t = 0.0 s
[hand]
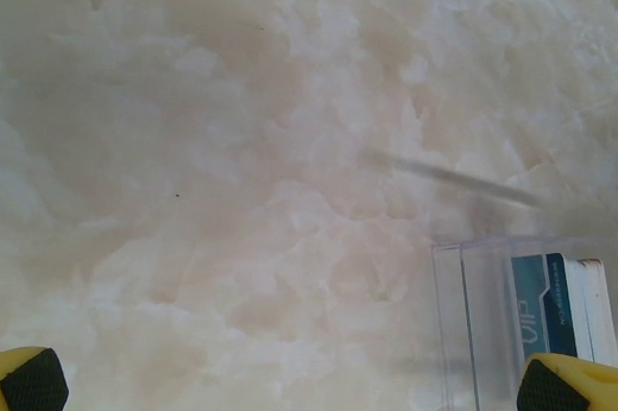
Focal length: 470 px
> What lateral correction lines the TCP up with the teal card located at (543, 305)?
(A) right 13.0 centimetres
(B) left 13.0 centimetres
(A)
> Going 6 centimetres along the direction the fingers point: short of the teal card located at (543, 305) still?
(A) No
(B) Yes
(B)
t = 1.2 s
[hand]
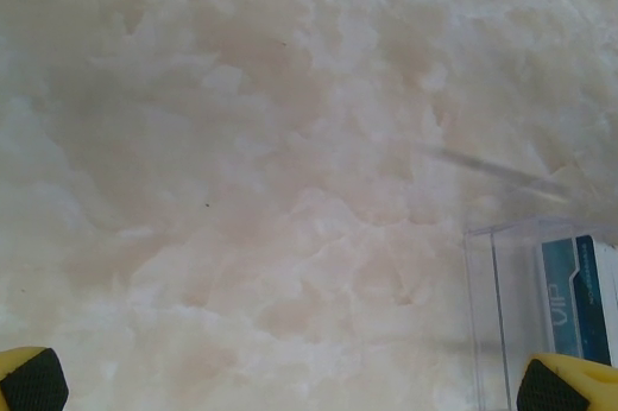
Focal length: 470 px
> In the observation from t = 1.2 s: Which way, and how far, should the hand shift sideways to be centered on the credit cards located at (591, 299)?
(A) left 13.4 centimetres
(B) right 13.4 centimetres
(B)
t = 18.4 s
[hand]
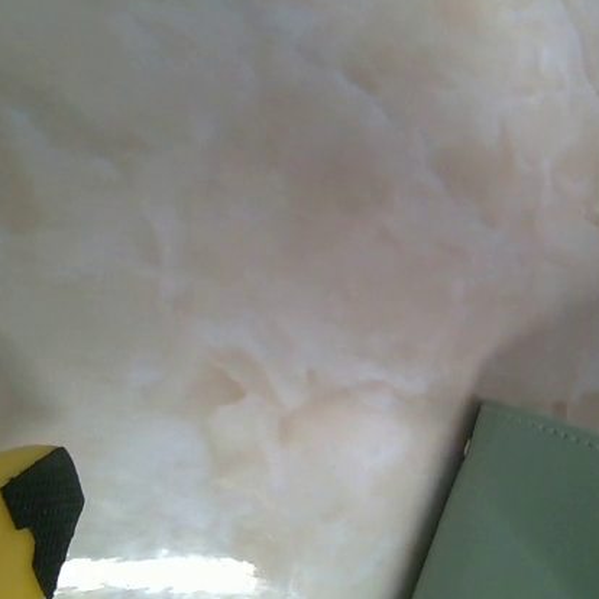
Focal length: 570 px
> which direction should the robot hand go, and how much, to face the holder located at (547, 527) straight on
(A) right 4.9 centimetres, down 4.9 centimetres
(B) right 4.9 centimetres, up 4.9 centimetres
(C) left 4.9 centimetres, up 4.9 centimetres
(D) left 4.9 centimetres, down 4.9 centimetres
(A)
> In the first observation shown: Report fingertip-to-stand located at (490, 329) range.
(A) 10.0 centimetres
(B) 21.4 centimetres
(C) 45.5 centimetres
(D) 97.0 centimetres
(B)
